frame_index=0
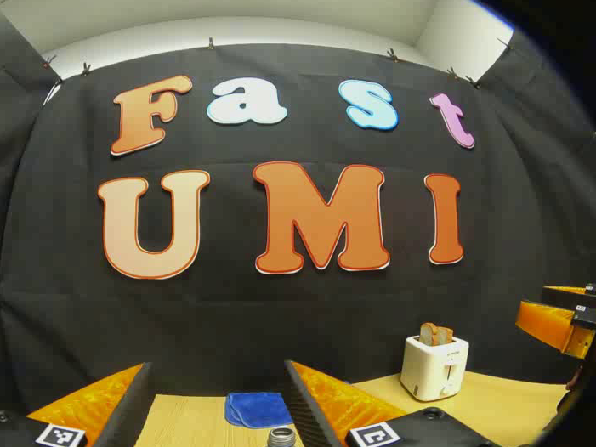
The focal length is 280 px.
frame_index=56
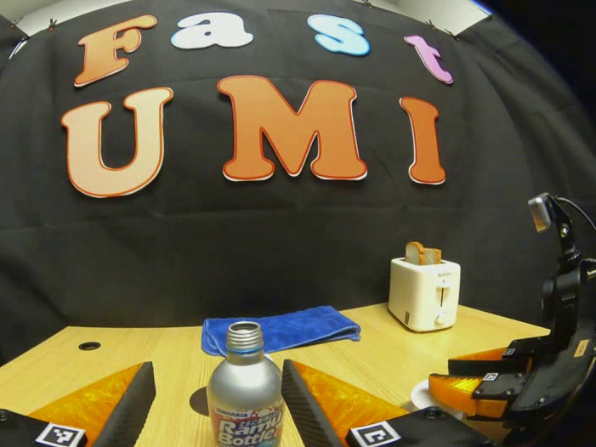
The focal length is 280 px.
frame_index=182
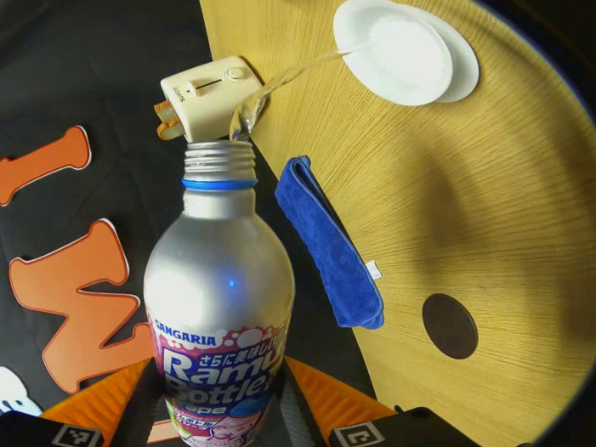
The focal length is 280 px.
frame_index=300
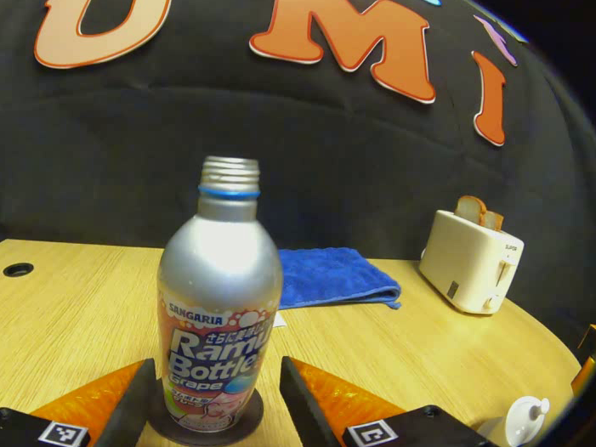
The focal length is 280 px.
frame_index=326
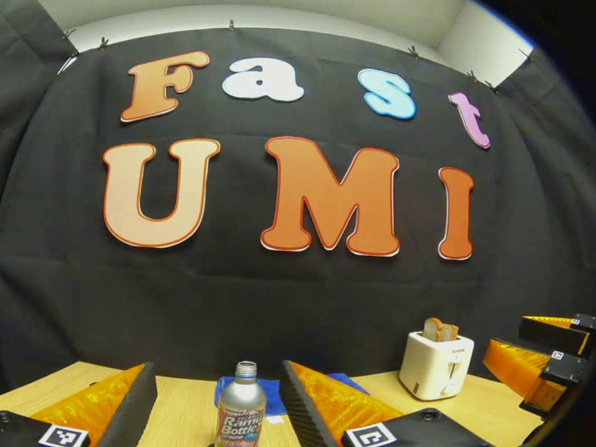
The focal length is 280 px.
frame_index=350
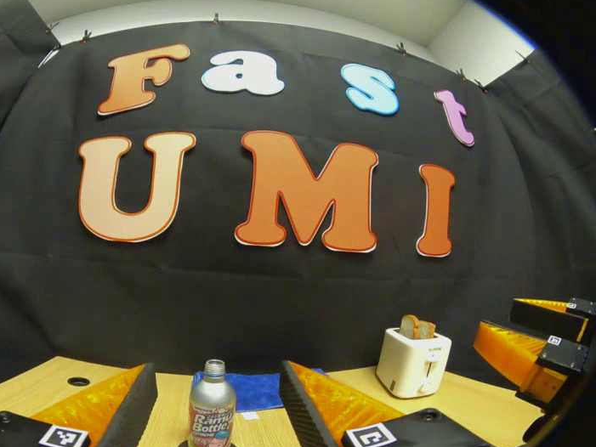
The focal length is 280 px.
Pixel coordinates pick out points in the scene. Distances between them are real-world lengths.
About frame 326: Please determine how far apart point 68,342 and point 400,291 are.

Around 96.5 cm.

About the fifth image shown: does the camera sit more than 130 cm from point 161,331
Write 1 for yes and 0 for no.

0

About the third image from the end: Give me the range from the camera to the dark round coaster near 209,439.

Around 12.5 cm.

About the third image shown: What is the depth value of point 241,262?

Around 9.0 cm.

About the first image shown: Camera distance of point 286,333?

Around 71.0 cm.

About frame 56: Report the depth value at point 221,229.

Around 67.4 cm.

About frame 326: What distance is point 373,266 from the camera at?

Around 70.6 cm.

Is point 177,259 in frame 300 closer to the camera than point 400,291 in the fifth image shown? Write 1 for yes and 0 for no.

1

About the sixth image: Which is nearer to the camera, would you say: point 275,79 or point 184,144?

Point 184,144.

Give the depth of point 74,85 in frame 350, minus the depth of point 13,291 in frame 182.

22.0 cm.

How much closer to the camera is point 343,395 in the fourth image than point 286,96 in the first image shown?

75.3 cm.

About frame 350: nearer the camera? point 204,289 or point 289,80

Point 204,289.

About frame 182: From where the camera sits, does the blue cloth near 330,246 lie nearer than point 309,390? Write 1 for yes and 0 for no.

0

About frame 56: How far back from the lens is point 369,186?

Around 77.2 cm.

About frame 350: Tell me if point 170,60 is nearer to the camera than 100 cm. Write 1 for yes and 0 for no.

1

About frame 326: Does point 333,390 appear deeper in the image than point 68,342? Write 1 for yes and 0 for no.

0

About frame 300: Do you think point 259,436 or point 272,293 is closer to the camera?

Point 272,293.

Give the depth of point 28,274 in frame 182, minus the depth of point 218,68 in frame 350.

-32.4 cm.

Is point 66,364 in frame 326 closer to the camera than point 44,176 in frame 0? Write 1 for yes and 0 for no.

1

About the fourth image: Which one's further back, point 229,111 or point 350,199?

Point 350,199.

